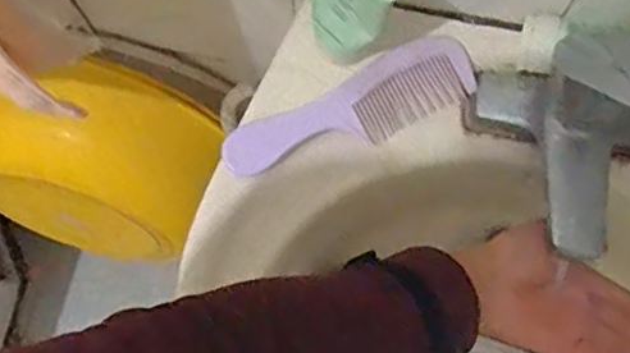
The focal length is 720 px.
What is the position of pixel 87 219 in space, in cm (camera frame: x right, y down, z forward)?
(-24.6, 4.6, 79.6)

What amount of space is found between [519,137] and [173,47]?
0.37 meters

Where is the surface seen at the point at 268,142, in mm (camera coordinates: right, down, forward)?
(-33, -24, 512)

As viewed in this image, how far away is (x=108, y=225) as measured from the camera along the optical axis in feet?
2.61

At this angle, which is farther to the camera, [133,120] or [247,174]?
[133,120]

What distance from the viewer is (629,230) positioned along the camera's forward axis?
57.6 centimetres

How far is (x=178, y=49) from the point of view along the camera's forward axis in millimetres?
730

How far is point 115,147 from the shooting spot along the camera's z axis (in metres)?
0.74

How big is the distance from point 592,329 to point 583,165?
0.348ft

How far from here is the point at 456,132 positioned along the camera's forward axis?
1.726 feet

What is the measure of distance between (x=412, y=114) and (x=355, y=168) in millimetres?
58

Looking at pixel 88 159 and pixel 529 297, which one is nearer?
pixel 529 297

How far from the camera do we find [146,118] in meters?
0.74

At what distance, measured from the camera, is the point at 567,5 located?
1.627ft

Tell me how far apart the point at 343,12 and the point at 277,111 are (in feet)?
0.31

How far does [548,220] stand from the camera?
45.0cm

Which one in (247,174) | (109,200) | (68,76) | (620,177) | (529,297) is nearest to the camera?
(529,297)

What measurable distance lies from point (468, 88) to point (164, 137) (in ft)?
1.14

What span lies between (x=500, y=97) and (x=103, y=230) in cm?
47.6

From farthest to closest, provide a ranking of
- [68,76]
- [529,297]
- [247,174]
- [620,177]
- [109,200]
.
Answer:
[109,200], [68,76], [620,177], [247,174], [529,297]

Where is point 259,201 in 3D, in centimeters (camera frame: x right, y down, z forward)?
(-3.9, 1.8, 51.2)

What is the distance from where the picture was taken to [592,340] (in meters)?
0.46
